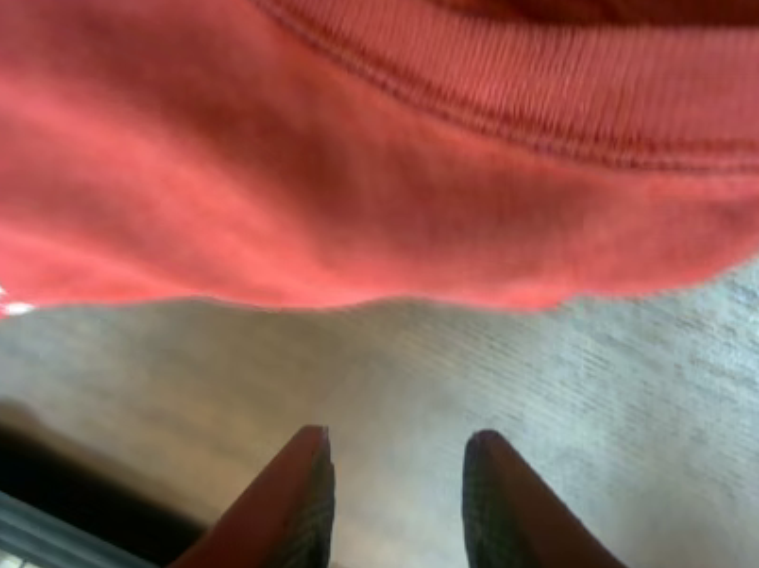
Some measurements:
For alignment with the red fabric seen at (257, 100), how much vertical motion in the tool frame does the gripper need in millimeters? A rough figure will do.
=> 45 up
State whether the red fabric appears left or right of the gripper.
=> left
Say the depth of the red fabric. I need it in millimeters. A rough figure will do.
=> 121
